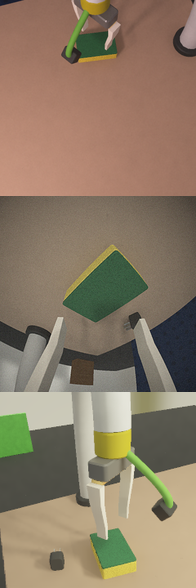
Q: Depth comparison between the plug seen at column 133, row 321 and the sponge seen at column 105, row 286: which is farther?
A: the plug
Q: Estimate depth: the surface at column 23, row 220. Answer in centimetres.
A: 9.2 centimeters
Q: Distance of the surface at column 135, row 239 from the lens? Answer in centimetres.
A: 12.1 centimeters
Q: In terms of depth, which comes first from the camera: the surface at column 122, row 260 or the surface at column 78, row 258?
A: the surface at column 122, row 260
